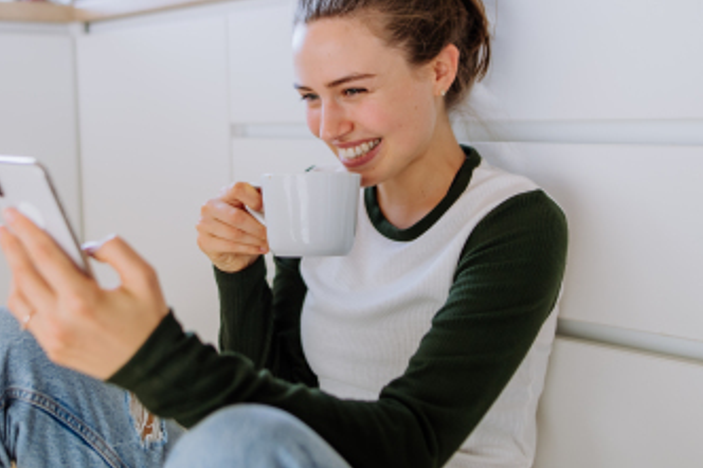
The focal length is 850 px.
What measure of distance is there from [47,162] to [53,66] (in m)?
0.19

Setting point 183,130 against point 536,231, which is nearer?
point 536,231

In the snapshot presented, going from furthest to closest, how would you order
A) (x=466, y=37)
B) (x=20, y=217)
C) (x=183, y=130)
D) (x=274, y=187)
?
(x=183, y=130)
(x=466, y=37)
(x=274, y=187)
(x=20, y=217)

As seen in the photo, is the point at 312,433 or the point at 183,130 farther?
the point at 183,130

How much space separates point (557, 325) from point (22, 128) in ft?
3.62

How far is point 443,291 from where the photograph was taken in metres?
0.87

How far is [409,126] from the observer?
900mm

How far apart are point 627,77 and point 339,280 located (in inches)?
15.3

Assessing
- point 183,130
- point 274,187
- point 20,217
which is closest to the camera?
point 20,217

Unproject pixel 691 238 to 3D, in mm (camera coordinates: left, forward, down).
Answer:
(-351, 913, 3)

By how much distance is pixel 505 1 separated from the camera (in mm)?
1013

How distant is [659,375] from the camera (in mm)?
952

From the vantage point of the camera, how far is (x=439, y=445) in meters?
0.68

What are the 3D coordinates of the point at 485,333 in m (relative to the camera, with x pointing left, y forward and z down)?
(-0.11, 0.73, 0.08)

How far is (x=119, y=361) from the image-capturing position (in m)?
0.58

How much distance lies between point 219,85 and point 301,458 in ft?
3.15

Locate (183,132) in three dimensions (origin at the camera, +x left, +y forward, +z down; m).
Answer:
(0.30, 1.50, -0.18)

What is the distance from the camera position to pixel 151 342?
1.93 feet

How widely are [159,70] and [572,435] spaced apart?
95cm

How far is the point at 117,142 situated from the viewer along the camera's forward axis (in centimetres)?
163

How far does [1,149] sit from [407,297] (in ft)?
3.38

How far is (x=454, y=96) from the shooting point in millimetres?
1020
